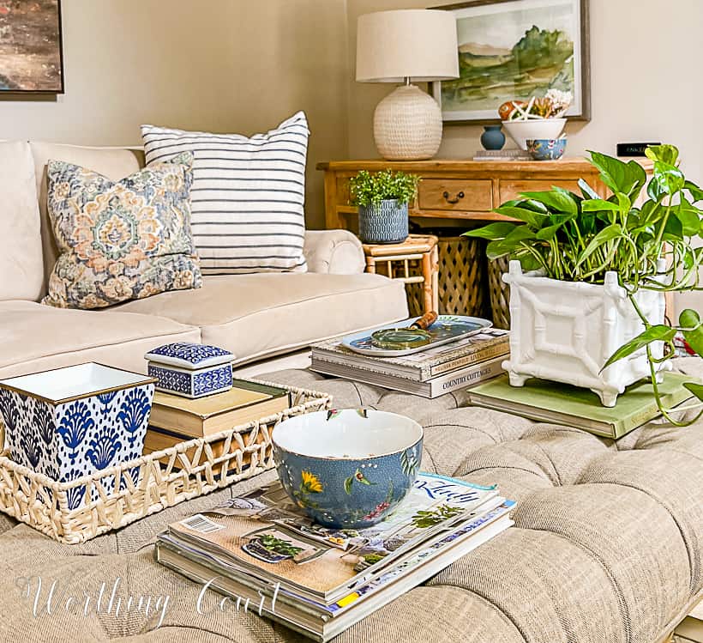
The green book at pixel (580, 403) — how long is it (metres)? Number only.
0.33
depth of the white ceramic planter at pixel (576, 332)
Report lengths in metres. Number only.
1.98
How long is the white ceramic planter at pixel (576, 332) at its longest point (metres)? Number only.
0.23
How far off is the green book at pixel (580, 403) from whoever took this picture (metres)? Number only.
1.98
